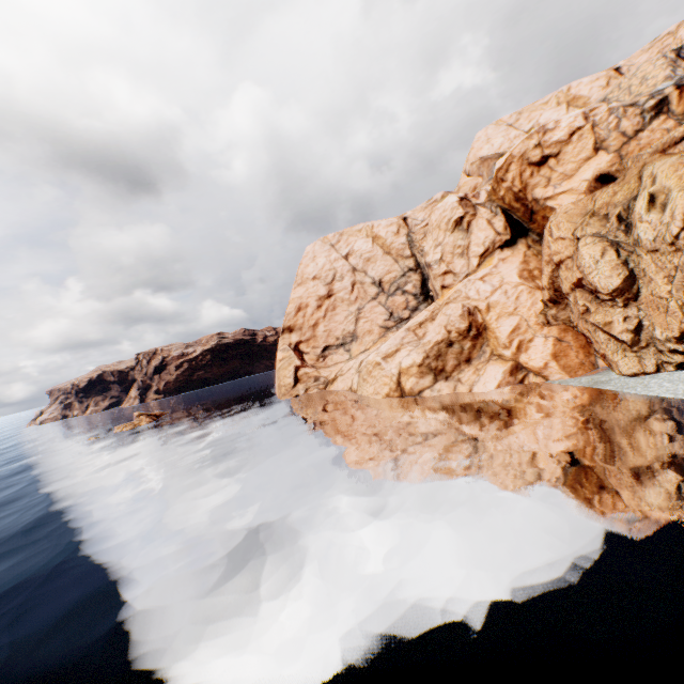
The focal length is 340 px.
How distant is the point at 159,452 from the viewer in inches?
1470

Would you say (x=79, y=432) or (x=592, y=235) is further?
(x=79, y=432)

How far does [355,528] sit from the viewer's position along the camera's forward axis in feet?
49.4

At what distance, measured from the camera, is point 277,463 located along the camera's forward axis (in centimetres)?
2548

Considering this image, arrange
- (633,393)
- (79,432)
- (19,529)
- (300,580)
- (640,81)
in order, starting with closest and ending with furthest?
1. (300,580)
2. (633,393)
3. (19,529)
4. (640,81)
5. (79,432)

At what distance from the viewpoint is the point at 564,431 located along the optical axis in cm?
1958

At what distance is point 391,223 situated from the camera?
61.7m

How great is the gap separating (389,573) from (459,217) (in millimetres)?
43765

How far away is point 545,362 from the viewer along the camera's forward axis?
3030 cm

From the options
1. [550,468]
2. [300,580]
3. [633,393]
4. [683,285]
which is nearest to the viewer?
[300,580]

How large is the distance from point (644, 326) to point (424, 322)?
21432 millimetres

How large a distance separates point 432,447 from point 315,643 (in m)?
13.6

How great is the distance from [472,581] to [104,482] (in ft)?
109

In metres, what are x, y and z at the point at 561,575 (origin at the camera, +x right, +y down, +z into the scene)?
(6.63, 7.05, 10.33)

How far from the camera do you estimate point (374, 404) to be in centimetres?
3584

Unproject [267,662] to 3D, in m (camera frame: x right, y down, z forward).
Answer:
(-2.12, 9.14, 9.77)

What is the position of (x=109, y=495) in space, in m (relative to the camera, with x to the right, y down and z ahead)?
(-18.63, 12.29, 27.41)

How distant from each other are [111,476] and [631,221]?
157ft

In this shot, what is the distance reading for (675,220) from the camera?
2088 centimetres

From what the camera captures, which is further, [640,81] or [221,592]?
[640,81]

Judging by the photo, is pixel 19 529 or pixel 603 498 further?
pixel 19 529

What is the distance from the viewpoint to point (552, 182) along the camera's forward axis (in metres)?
38.1

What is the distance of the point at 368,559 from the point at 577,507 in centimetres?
826
